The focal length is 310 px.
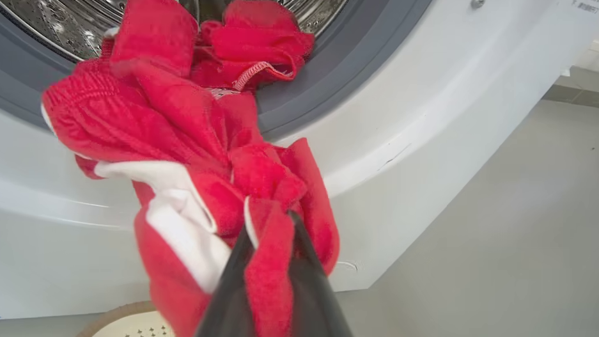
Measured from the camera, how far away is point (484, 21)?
22.6 centimetres

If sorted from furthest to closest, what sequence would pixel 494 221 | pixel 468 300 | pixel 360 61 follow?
pixel 494 221
pixel 468 300
pixel 360 61

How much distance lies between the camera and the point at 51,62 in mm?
238

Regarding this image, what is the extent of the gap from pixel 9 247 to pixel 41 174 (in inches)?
3.56

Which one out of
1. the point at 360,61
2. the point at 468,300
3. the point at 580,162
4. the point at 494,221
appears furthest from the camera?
the point at 580,162

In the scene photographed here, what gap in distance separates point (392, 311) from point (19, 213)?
1.697 feet

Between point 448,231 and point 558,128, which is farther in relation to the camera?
point 558,128

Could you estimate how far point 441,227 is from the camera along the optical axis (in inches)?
26.95

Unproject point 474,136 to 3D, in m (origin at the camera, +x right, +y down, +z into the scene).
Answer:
(0.156, -0.028, 0.288)

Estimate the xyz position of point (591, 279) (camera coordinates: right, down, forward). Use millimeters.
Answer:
(636, 242, 673)

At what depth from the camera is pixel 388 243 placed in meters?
0.401

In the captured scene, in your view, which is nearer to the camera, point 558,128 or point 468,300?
point 468,300

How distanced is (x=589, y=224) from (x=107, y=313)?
3.558 ft

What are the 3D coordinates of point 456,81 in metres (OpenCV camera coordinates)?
(0.122, -0.067, 0.252)

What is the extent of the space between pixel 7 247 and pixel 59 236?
5.1 centimetres

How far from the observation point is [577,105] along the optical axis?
144.3cm

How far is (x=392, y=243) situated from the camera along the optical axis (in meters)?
0.404

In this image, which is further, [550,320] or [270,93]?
[550,320]

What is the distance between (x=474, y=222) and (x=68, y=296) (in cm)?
77.1

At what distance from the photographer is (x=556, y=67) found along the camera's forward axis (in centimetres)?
25.1

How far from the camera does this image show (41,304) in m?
0.340

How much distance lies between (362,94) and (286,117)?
0.062m

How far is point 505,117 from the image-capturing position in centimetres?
27.9
